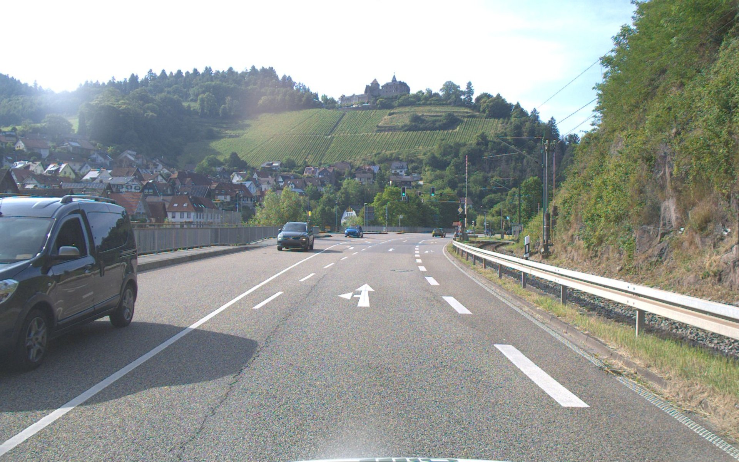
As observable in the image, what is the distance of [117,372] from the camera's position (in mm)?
6533

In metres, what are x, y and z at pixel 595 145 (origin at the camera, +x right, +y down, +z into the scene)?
(12.75, -4.53, 36.08)

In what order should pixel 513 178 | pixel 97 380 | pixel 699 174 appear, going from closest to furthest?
pixel 97 380 < pixel 699 174 < pixel 513 178

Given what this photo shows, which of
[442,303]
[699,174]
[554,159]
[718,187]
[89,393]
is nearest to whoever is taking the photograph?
[89,393]

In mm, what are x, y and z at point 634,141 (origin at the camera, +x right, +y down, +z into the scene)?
(11240, -3543, 27000)

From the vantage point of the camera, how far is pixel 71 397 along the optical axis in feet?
18.3

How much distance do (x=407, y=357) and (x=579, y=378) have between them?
2024 mm

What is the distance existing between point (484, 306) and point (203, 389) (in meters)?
7.85

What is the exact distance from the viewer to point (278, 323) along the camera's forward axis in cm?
1003

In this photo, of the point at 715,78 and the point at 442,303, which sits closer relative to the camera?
the point at 442,303

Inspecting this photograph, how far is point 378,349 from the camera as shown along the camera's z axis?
809cm

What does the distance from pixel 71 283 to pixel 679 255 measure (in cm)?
2024

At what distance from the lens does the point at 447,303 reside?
1305 centimetres

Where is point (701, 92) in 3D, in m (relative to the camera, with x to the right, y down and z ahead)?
(11.98, -4.72, 22.81)

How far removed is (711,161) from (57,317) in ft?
66.3

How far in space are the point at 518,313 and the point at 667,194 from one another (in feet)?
46.3

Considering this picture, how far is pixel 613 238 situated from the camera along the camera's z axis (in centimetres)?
2655

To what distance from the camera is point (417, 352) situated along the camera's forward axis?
7.79 m

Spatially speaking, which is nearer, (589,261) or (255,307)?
(255,307)

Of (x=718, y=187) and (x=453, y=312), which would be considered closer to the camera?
(x=453, y=312)

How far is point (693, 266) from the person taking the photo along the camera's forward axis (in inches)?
781

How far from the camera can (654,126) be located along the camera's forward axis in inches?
985

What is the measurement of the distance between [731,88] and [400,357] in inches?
716
